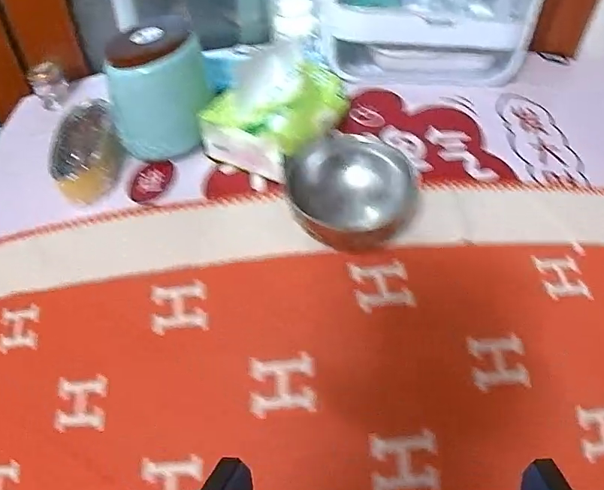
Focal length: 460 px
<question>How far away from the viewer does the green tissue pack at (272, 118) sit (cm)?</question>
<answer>43.4</answer>
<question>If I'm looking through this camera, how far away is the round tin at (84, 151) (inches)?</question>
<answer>17.9</answer>
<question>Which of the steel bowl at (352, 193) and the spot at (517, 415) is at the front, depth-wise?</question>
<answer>spot at (517, 415)</answer>
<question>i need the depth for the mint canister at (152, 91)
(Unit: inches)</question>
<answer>16.7</answer>
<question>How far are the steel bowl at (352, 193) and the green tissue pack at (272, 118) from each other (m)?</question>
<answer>0.109</answer>
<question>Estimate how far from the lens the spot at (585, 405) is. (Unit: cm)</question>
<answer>30.8</answer>
